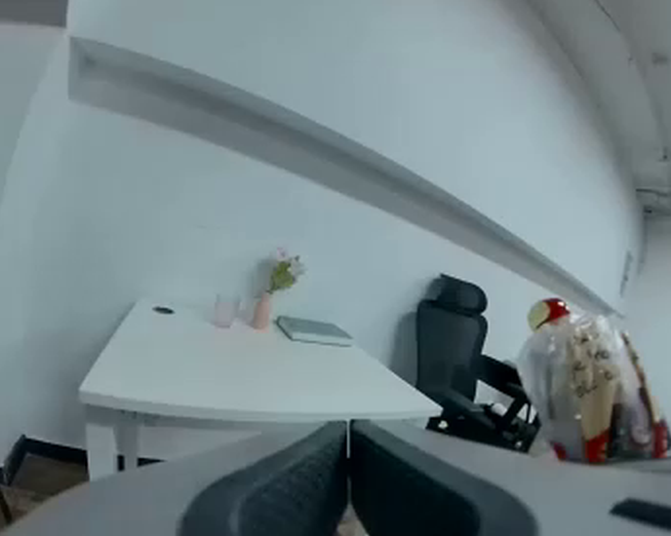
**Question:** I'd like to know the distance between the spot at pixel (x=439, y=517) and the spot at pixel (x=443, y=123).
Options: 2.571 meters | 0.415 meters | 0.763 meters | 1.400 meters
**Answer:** 1.400 meters

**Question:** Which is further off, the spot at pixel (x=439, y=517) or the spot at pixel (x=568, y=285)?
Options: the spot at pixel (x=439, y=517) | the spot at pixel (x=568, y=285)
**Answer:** the spot at pixel (x=568, y=285)

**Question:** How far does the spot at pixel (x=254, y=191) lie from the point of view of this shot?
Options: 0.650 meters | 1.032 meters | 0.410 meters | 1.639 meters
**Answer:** 1.032 meters

